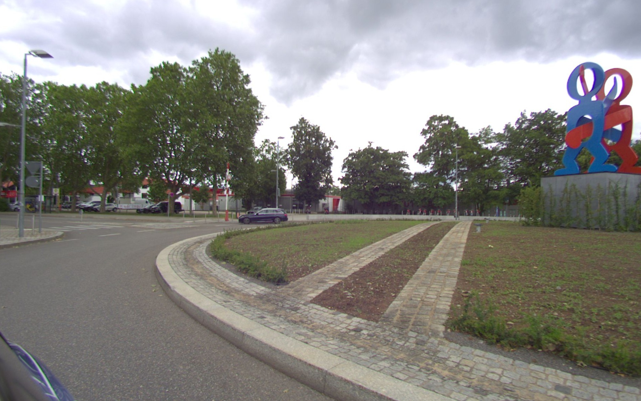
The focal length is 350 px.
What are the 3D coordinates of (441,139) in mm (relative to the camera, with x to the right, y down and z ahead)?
(17500, -8492, 50743)

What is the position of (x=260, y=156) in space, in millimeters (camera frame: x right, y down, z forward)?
(-10840, -7762, 63843)

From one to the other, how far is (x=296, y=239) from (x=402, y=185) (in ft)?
136

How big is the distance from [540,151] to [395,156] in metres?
19.0

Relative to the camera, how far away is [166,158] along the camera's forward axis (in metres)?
52.2

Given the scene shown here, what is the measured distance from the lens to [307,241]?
12.8m

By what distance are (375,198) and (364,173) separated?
4.26 m

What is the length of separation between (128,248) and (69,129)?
152 feet

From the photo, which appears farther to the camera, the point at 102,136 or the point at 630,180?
the point at 102,136

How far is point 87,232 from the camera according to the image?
79.6ft

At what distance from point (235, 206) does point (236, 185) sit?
104ft

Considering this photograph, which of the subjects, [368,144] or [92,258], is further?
[368,144]

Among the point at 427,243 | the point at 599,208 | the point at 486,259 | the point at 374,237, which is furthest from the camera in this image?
the point at 599,208

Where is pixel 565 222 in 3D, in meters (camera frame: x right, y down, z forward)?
(10.62, 0.92, 15.26)

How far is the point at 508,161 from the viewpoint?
4850cm

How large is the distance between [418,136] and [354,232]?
43.4 m

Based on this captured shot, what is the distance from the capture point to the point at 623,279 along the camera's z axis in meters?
5.91

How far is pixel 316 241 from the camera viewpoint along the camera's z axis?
12589 millimetres

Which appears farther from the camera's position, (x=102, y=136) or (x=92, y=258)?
(x=102, y=136)

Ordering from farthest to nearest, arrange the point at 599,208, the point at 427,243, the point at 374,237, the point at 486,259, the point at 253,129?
the point at 253,129, the point at 599,208, the point at 374,237, the point at 427,243, the point at 486,259

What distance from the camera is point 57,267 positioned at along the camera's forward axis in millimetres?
9625

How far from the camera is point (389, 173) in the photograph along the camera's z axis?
54400 mm

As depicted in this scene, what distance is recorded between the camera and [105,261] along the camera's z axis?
10837 millimetres
